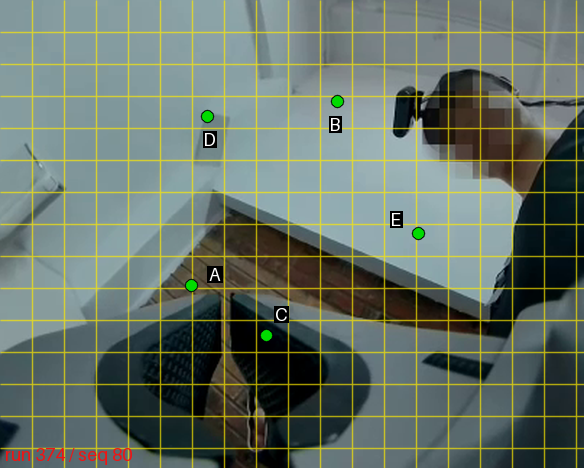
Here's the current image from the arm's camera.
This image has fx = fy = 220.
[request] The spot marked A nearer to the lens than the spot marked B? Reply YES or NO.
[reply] YES
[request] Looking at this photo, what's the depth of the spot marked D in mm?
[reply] 724 mm
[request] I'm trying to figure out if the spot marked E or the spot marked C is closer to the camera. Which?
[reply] The spot marked C
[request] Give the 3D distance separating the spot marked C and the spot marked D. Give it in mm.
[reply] 872 mm
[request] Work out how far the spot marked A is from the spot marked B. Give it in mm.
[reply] 1160 mm
